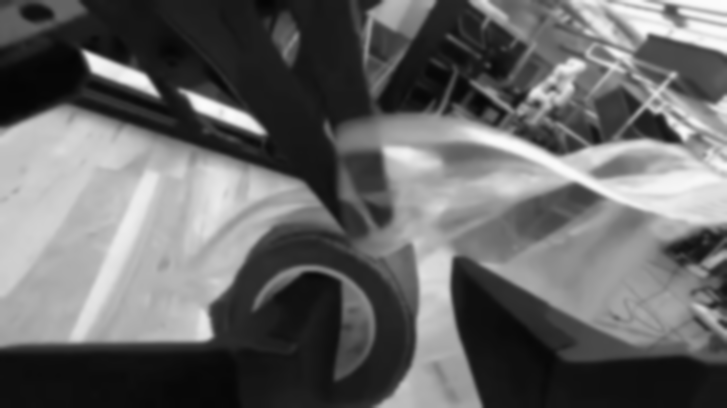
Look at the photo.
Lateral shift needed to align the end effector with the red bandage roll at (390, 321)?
0.5 cm left.
